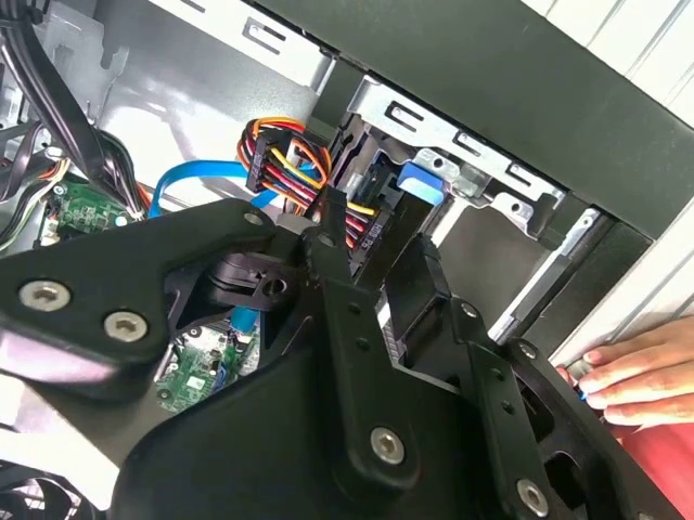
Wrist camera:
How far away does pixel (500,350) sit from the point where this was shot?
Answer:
123mm, roughly.
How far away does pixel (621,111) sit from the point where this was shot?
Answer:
133mm, roughly.
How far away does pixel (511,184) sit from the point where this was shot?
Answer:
147mm, roughly.
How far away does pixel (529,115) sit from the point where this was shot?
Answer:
131mm, roughly.
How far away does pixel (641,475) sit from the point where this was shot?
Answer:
90mm, roughly.
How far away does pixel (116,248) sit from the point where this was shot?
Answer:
79mm, roughly.
